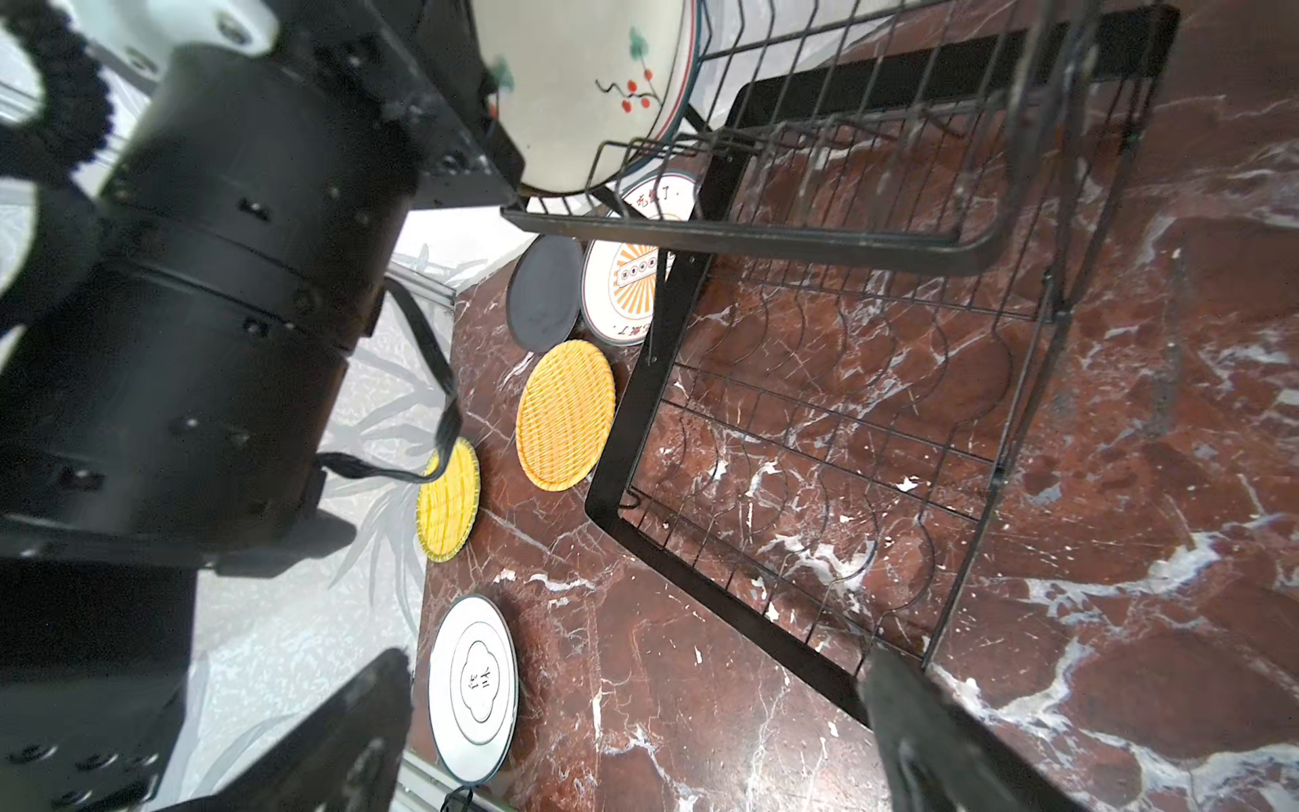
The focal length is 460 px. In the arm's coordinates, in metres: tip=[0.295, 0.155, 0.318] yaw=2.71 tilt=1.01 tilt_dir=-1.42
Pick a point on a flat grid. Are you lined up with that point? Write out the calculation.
Flat grid: pixel (809, 435)
Going straight down, the gripper lands at: (921, 596)
Gap right in the image ≈ -0.062 m
Gap up in the image ≈ 0.119 m
Image right, in the arm's axes = (cos(yaw), sin(yaw)) = (cos(2.71), sin(2.71)) = (-0.908, 0.418)
Image up, in the arm's axes = (-sin(yaw), cos(yaw)) = (-0.418, -0.908)
Move = gap right × image right + gap up × image up = -0.062 × (-0.908, 0.418) + 0.119 × (-0.418, -0.908) = (0.007, -0.134) m
New position = tip + move = (0.295, 0.155) + (0.007, -0.134) = (0.302, 0.021) m
Distance to move = √(0.007² + (-0.134)²) = 0.134 m
Lined up (within 0.02 m)? 0.134 ≥ 0.02, so no
